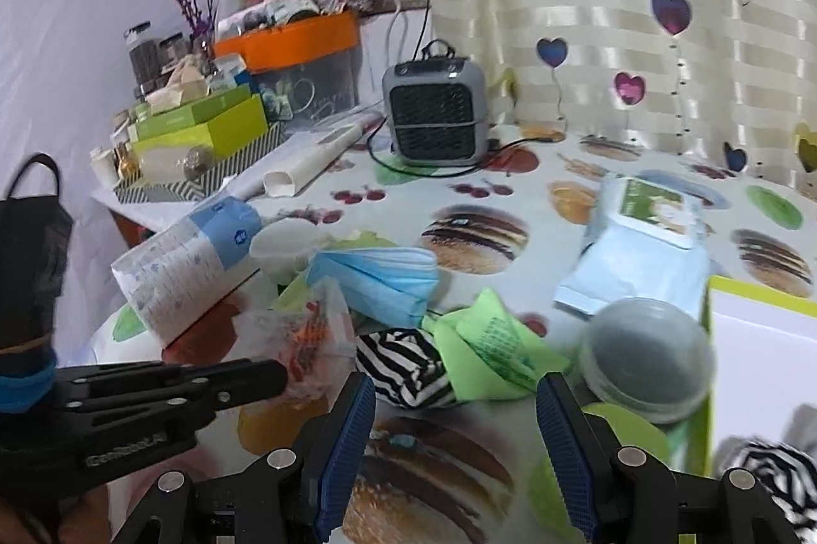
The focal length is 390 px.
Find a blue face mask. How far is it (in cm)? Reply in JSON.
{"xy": [385, 283], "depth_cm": 24.7}
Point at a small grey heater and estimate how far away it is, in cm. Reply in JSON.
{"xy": [435, 97], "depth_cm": 39.0}
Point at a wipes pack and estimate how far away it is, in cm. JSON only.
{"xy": [643, 246], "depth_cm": 21.9}
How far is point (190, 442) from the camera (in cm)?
10.9
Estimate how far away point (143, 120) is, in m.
0.51
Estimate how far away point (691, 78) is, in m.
0.44
